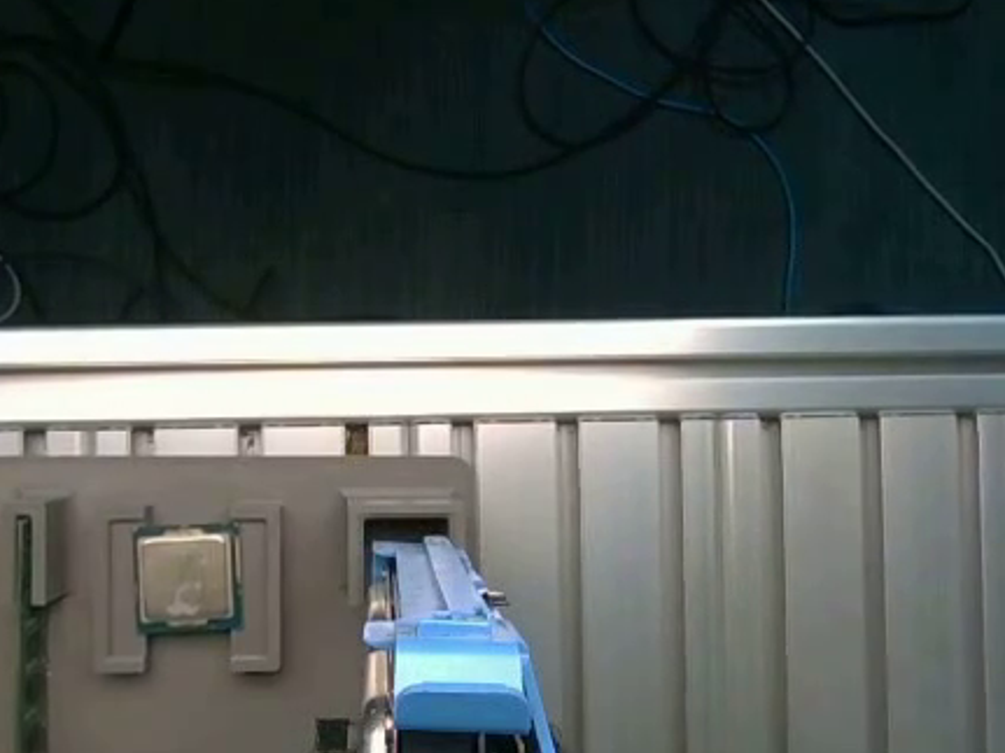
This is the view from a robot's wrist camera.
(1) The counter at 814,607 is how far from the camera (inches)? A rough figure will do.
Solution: Roughly 14 inches.
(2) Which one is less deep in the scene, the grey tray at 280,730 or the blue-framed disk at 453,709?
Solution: The blue-framed disk.
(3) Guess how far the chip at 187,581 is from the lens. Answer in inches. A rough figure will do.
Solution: Roughly 13 inches.
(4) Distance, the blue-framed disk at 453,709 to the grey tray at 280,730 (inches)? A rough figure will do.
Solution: Roughly 9 inches.
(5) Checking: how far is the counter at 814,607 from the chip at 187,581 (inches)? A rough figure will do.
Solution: Roughly 9 inches.
